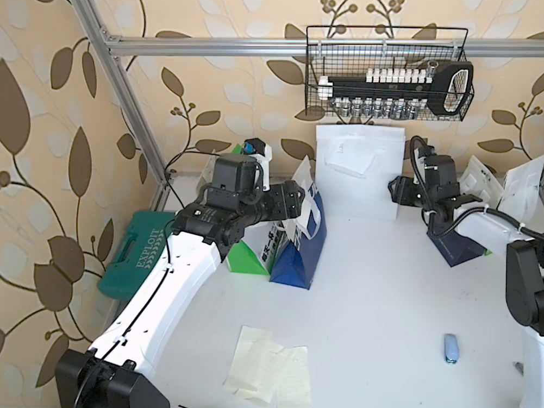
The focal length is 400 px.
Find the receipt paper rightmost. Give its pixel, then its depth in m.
(432, 384), 0.844 m
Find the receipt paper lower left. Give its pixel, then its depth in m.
(293, 375), 0.859 m
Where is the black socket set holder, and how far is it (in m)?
(443, 88), 0.851 m
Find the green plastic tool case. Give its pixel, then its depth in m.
(141, 226), 1.050 m
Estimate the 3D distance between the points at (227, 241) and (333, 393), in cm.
46.2
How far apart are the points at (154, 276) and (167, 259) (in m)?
0.03
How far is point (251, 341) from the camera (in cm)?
90.4
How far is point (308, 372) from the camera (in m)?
0.86
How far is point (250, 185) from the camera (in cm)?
61.0
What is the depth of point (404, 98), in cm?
87.4
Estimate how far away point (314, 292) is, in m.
1.00
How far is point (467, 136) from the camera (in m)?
1.15
